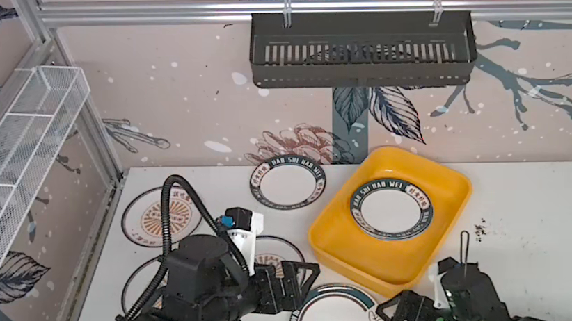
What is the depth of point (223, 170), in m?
1.25
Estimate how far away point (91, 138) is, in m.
1.15
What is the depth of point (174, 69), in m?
1.06
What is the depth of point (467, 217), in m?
1.11
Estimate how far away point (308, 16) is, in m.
0.92
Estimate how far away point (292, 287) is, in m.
0.67
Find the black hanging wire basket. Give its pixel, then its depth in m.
(435, 49), 0.952 m
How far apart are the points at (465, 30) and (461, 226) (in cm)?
40.9
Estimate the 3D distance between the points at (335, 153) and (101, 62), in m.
0.55
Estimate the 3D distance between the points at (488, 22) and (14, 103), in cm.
87.5
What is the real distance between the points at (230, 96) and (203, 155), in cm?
18.7
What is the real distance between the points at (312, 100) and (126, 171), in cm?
50.0
